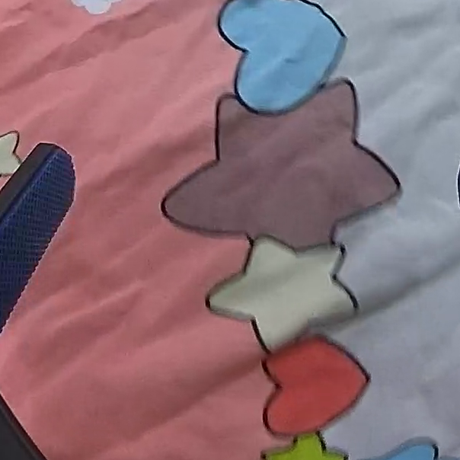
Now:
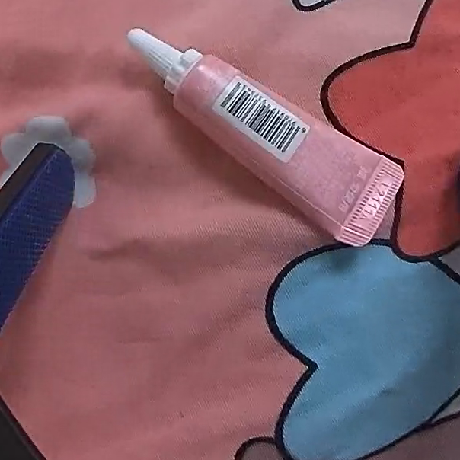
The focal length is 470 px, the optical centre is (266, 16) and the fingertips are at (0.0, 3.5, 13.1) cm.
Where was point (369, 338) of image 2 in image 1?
[274, 34]
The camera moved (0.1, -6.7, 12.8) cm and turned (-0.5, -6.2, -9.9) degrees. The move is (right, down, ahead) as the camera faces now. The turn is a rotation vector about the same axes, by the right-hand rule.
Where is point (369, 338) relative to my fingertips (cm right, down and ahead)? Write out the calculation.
In image 1: (274, 34)
Lens distortion: too large to triangulate
Estimated depth ≈ 8.9 cm
Right of the camera ≈ 2.4 cm
Down from the camera ≈ 7.6 cm
From the fingertips = (right, down, depth) - fingertips = (2.4, 7.6, 8.9) - (0.0, 3.5, 13.1) = (2.4, 4.1, -4.2) cm
Would closing now pinch that exact spot? no
